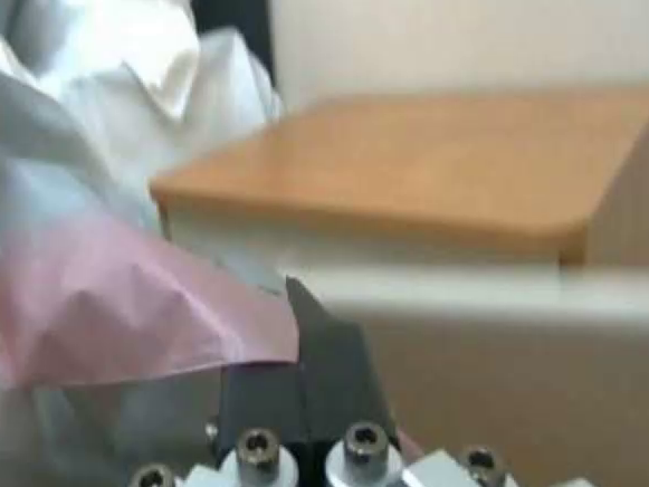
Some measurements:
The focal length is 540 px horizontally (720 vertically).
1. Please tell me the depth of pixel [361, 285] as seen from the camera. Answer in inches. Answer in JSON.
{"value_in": 16.0}
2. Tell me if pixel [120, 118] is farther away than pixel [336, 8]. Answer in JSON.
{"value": false}
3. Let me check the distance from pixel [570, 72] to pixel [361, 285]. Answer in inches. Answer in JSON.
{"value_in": 13.5}
